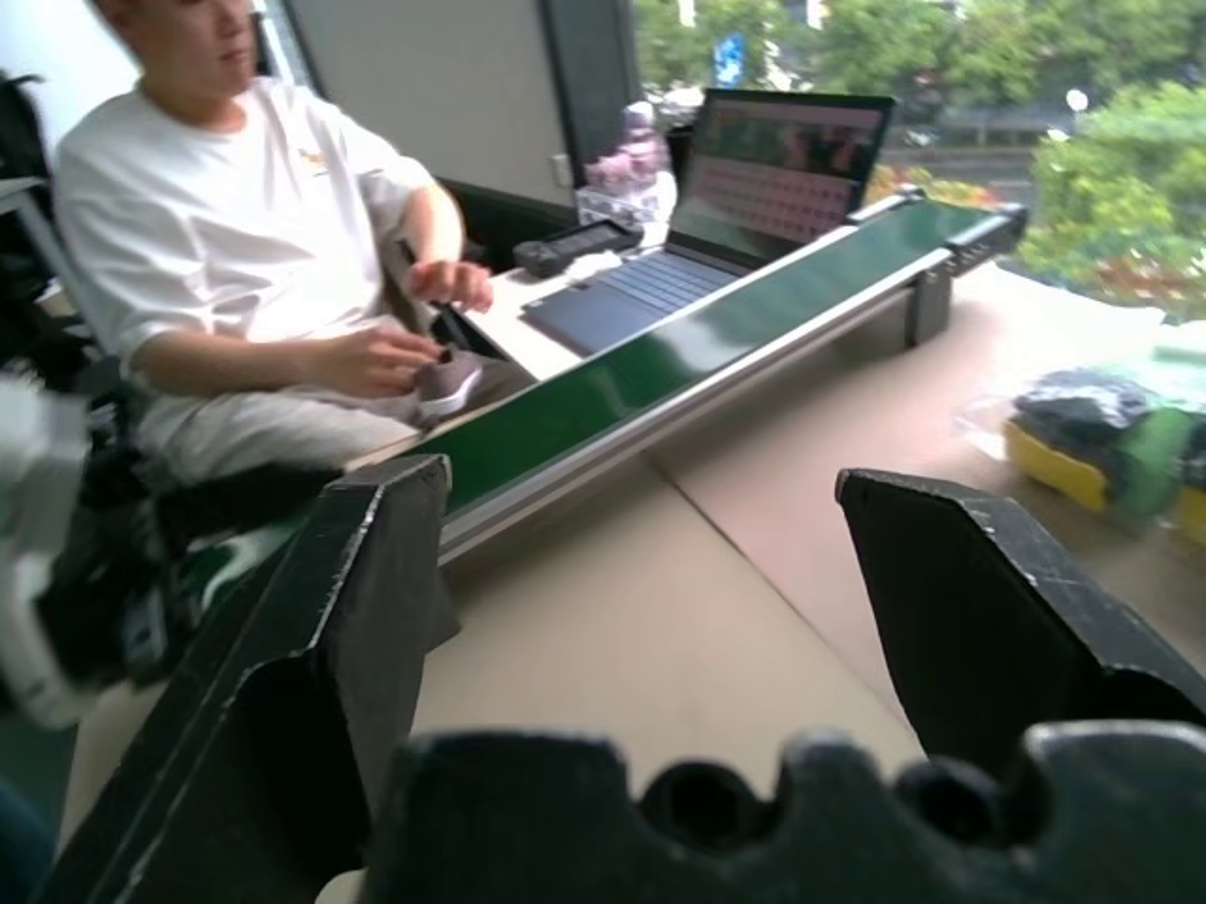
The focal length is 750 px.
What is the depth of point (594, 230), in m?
1.005
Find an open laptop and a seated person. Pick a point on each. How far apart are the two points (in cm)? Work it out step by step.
Open laptop: at (756, 189), depth: about 93.9 cm
Seated person: at (244, 264), depth: about 91.5 cm
Offset in the image plane: about 64.6 cm
Depth offset = 93.9 - 91.5 = 2.4 cm
Distance = sqrt(offset in the image plane^2 + depth offset^2) = sqrt(64.6^2 + 2.4^2) = 64.6 cm
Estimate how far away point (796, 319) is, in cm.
50.5
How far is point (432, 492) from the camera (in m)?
0.098
